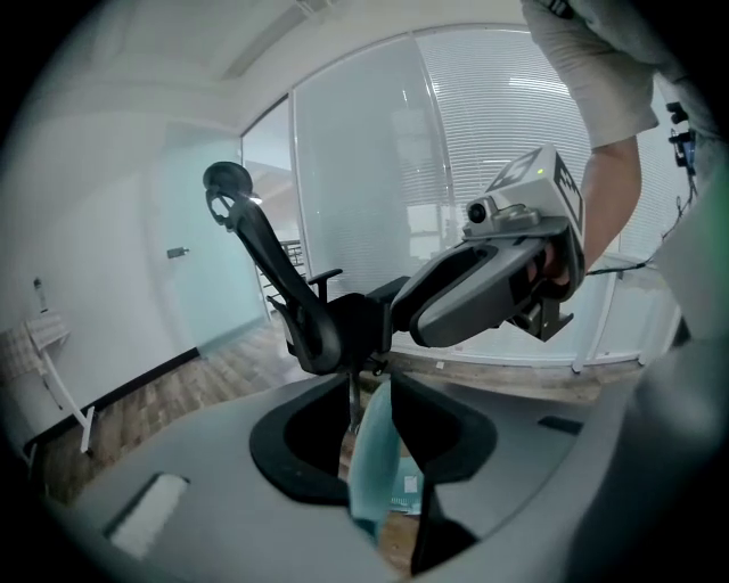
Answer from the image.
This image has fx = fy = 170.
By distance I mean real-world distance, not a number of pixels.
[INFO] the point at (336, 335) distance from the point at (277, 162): 243.5 cm
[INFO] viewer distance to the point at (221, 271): 147.2 cm
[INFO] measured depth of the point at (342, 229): 117.8 cm
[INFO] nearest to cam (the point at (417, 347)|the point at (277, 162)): the point at (417, 347)
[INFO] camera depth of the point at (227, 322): 155.5 cm
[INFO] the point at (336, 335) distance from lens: 56.5 cm
